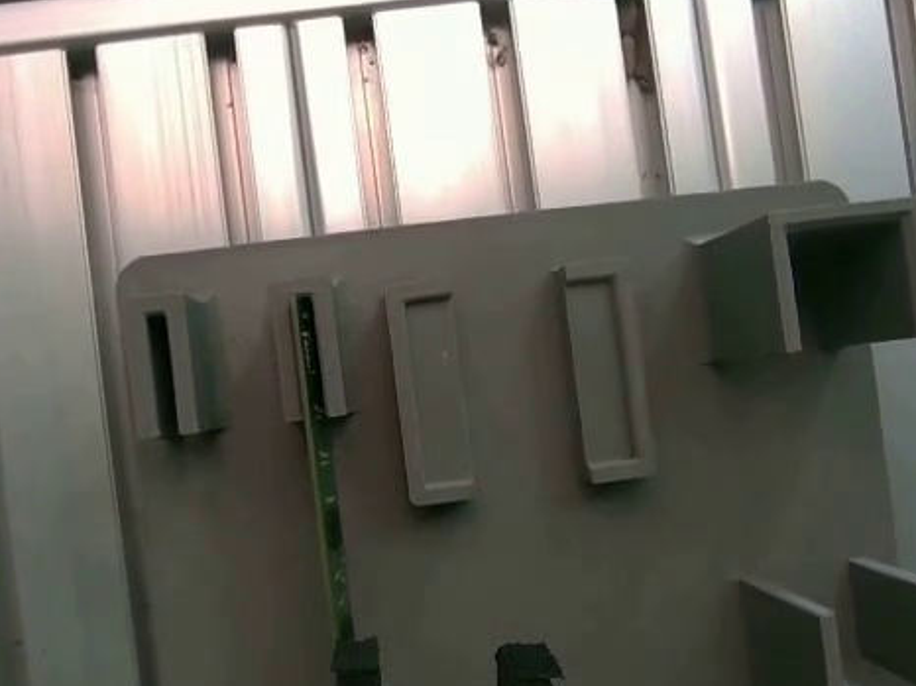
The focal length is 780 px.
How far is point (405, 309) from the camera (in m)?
0.205
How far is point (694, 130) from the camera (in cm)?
22.5
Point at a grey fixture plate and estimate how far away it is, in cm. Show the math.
Position in the image: (767, 482)
Edges: (139, 567), (885, 479)
Size in pixels = √((885 − 139)² + (567 − 479)²) = 751 px
Physical size ≈ 20.9 cm
Distance = focal length × physical size / size in pixels = 780 × 20.9 / 751 = 21.7 cm
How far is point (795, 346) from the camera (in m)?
0.178
